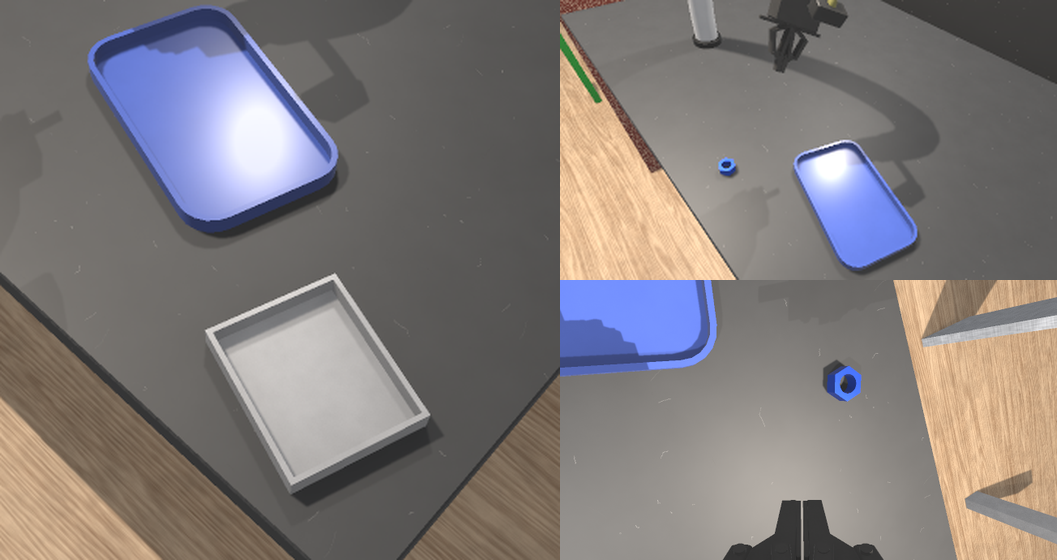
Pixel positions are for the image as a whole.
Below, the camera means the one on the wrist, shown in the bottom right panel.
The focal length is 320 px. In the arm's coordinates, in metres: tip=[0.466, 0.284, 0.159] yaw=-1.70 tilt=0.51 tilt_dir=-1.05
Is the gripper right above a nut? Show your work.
Nut: at (851, 383)
Where the gripper would land: (724, 443)
Error right in the picture: about 0.143 m
Error up in the picture: about 0.057 m
Picture right, in the arm's axes = (cos(yaw), sin(yaw)) = (cos(-1.70), sin(-1.70)) = (-0.129, -0.992)
Picture up, in the arm's axes = (-sin(yaw), cos(yaw)) = (0.992, -0.129)
Move = error right * picture right + error up * picture up = 0.143 * (-0.129, -0.992) + 0.057 * (0.992, -0.129) = (0.038, -0.149) m
Target = tip + move = (0.466, 0.284) + (0.038, -0.149) = (0.504, 0.135) m
Length of the move = sqrt(0.038^2 + (-0.149)^2) = 0.154 m
Lined up (within 0.02 m)? 0.154 >= 0.02, so no
